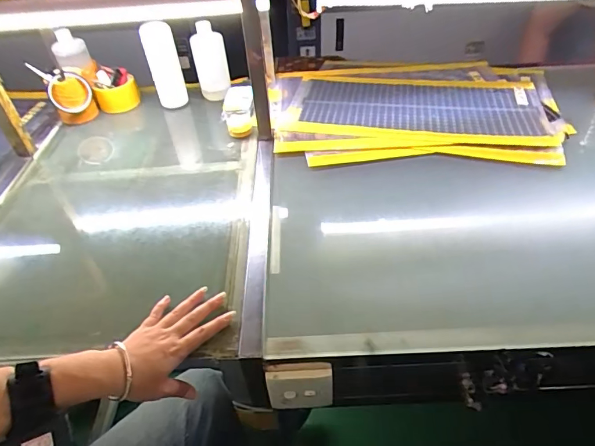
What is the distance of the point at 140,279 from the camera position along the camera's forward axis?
616 millimetres

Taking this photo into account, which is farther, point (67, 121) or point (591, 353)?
point (67, 121)

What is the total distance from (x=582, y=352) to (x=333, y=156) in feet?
1.602

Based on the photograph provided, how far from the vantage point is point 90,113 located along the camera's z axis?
2.863 ft

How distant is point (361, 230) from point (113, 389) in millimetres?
693

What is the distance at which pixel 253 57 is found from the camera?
739mm

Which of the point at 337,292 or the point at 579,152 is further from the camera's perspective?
the point at 579,152

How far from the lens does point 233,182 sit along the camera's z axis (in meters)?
0.759

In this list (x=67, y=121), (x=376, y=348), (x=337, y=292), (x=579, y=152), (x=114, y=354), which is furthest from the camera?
(x=579, y=152)

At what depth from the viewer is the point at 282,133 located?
826mm

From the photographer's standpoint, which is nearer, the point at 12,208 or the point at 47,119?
the point at 12,208

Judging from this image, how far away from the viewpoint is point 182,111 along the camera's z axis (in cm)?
90.9

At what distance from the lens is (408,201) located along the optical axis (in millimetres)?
925

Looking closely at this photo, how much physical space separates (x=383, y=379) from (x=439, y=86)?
0.714 m

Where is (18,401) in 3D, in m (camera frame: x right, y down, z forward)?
(-0.264, 0.169, 0.397)

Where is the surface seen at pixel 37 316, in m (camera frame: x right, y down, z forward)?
(-0.364, 0.130, 0.587)

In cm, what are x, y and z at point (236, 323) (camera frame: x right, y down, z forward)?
(-8.0, 13.3, 55.3)

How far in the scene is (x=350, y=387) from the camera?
0.581m

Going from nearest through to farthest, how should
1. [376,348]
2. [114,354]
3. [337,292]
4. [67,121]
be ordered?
[114,354], [376,348], [337,292], [67,121]

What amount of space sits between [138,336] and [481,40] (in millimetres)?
1892

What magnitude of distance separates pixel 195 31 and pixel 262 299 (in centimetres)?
54.4

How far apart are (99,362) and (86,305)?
17.7 centimetres

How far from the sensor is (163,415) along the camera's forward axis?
1.970 feet
